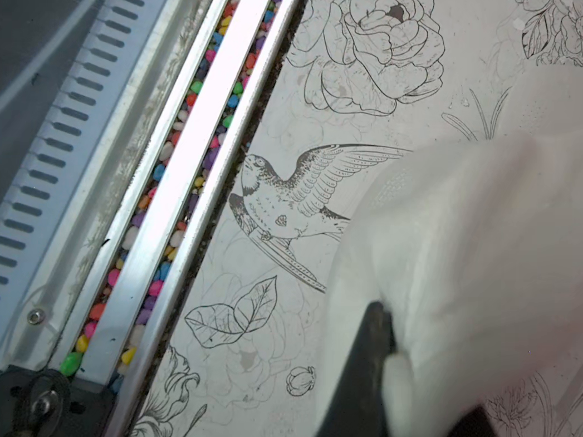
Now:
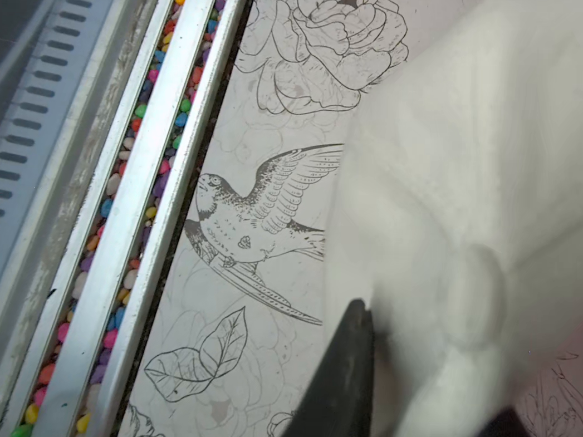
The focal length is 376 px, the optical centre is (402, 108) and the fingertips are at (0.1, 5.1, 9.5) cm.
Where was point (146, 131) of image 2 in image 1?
[200, 107]
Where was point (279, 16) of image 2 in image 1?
[331, 18]
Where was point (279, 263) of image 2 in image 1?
[309, 242]
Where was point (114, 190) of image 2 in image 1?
[167, 157]
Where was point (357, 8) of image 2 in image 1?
[403, 22]
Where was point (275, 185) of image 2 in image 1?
[313, 173]
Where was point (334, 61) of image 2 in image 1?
[377, 69]
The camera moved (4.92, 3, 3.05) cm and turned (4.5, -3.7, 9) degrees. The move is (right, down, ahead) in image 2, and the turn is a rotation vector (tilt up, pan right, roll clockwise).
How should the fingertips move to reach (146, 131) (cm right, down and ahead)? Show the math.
Same point in image 1: (200, 107)
Lens distortion: small
Corrected for the turn = (200, 107) rotated by (-4.5, 3.7, -9) degrees = (234, 165)
Disparity in x = 234 − 146 = 88 px
Pixels from centre = 234 − 402 = -168 px
Depth = (focal length × move right − pixels from centre × move ahead) / disparity = (376 × 4.92 − (-168) × 3.05) / 88 = (1849.92 − (-512.4)) / 88 = 2362.32 / 88 = 26.8 cm
Right of the camera = (x − centre x) × depth / focal length = (146 − 402) × 26.8 / 376 = -18.2 cm
Down from the camera = (y − centre y) × depth / focal length = (131 − 108) × 26.8 / 376 = 1.6 cm
Offset = (right, down, depth) − fingertips = (-18.2, 1.6, 26.8) − (0.1, 5.1, 9.5) = (-18.3, -3.5, 17.3) cm
Between the fingers? no
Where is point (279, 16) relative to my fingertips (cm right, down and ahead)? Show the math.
Same point in image 1: (331, 18)
Lens distortion: small
Corrected for the turn = (331, 18) rotated by (-4.5, 3.7, -9) degrees = (346, 59)
Disparity in x = 346 − 279 = 67 px
Pixels from centre = 346 − 402 = -56 px
Depth = (focal length × move right − pixels from centre × move ahead) / disparity = (376 × 4.92 − (-56) × 3.05) / 67 = (1849.92 − (-170.8)) / 67 = 2020.72 / 67 = 30.2 cm
Right of the camera ≈ -9.9 cm
Down from the camera ≈ -6.9 cm
Offset = (right, down, depth) − fingertips = (-9.9, -6.9, 30.2) − (0.1, 5.1, 9.5) = (-10.0, -12.0, 20.7) cm
Between the fingers? no
